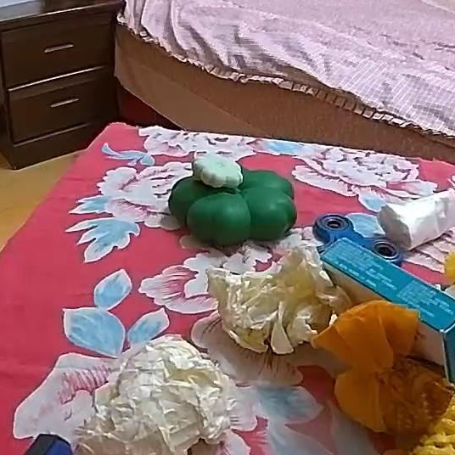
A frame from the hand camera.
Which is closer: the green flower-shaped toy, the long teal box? The long teal box
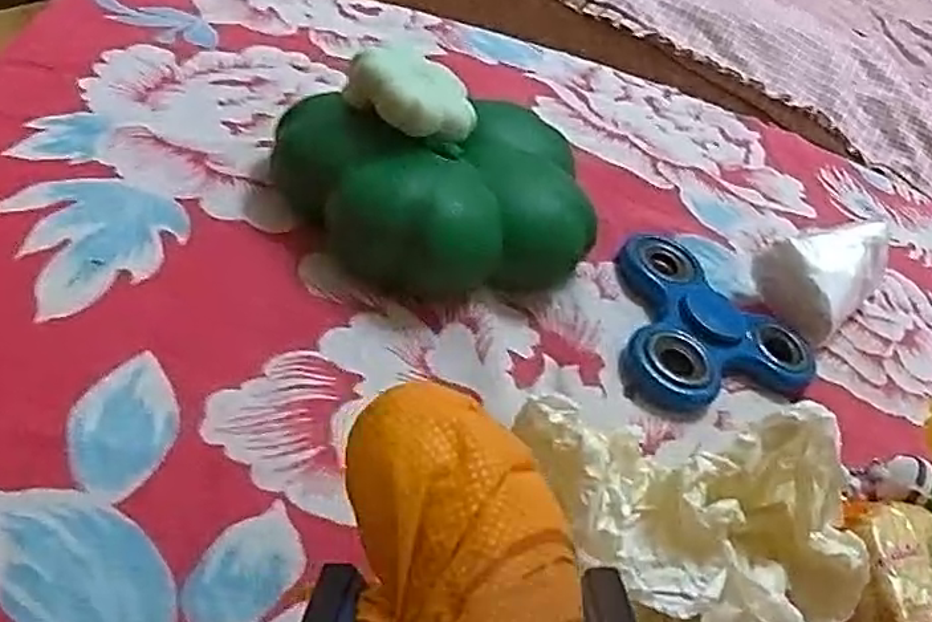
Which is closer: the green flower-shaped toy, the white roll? The green flower-shaped toy
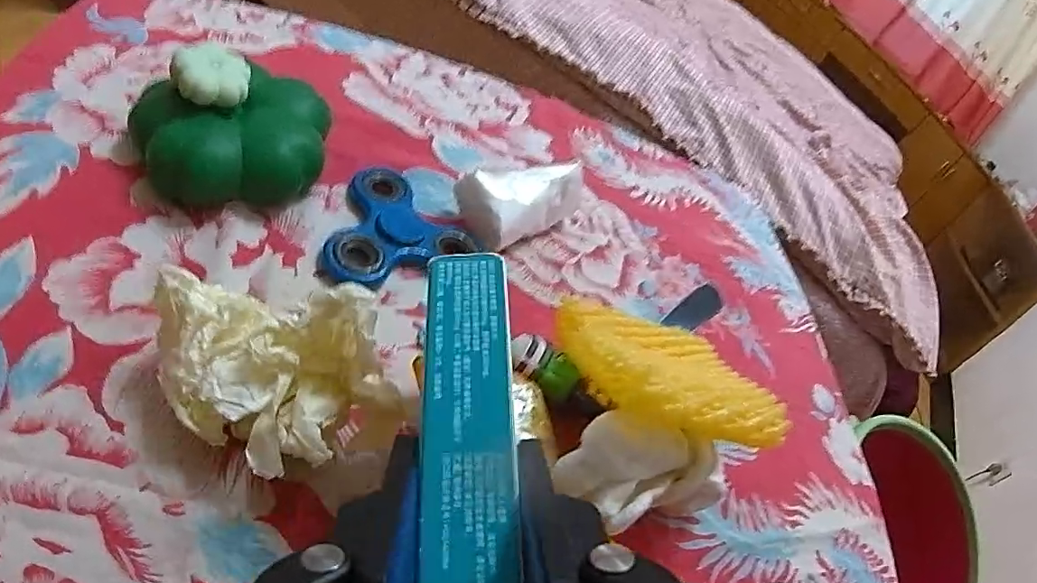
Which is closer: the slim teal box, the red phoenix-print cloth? The slim teal box
